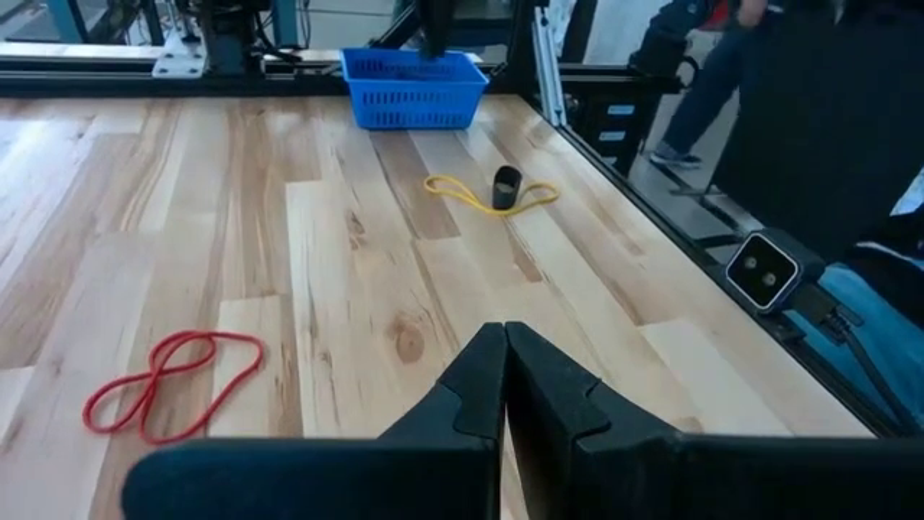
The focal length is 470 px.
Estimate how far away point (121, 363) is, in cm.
25.3
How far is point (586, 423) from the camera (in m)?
0.061
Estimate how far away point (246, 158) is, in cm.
43.5
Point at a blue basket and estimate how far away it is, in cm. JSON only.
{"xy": [412, 93], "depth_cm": 48.5}
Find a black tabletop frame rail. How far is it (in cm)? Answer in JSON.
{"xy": [611, 94], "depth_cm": 67.8}
